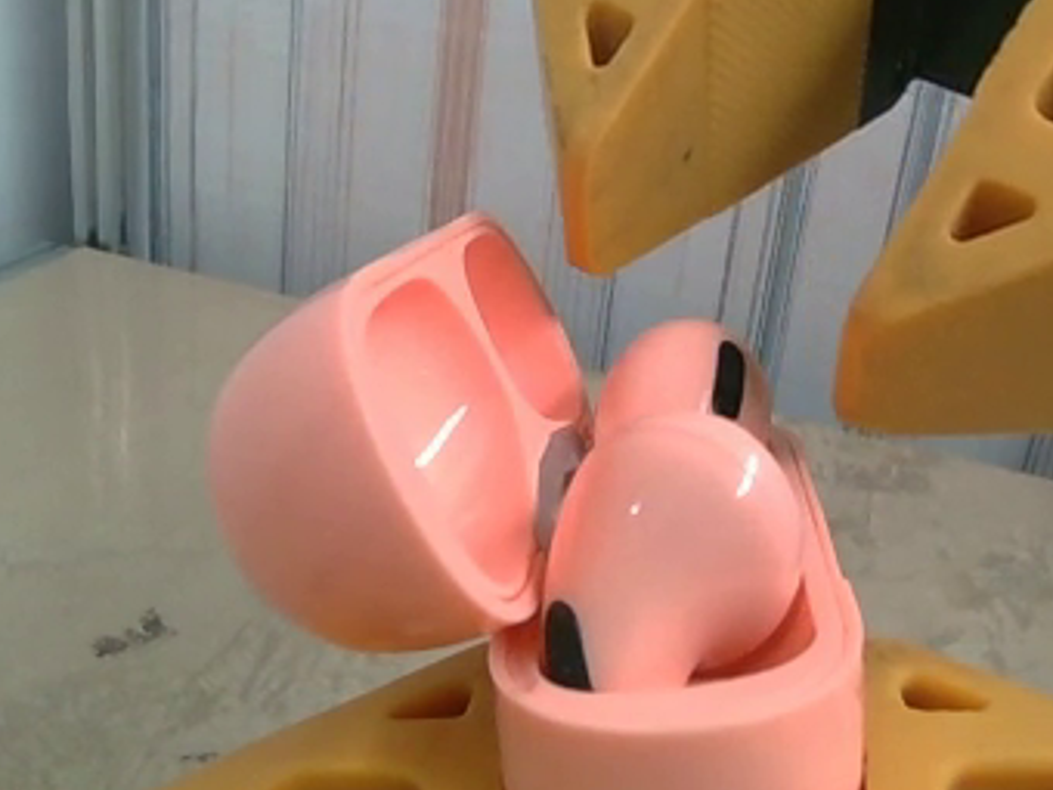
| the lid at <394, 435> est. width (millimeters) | 22 |
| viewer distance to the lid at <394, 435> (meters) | 0.069 |
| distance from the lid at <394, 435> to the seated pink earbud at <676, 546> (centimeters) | 1.7 |
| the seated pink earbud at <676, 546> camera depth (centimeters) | 6.7 |
